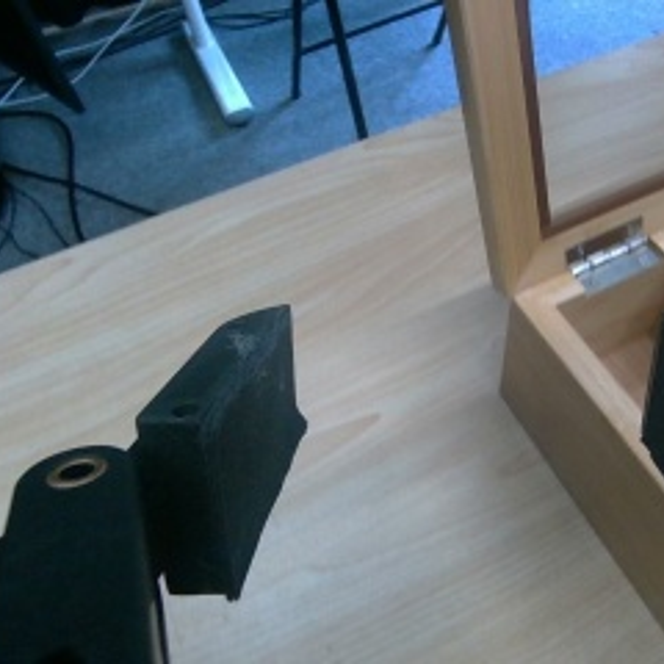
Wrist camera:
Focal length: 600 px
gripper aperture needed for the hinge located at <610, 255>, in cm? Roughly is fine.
2 centimetres

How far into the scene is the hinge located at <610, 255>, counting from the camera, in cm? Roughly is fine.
24 centimetres

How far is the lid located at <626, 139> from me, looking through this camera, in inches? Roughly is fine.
9 inches

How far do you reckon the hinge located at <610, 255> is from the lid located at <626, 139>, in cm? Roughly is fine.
5 centimetres

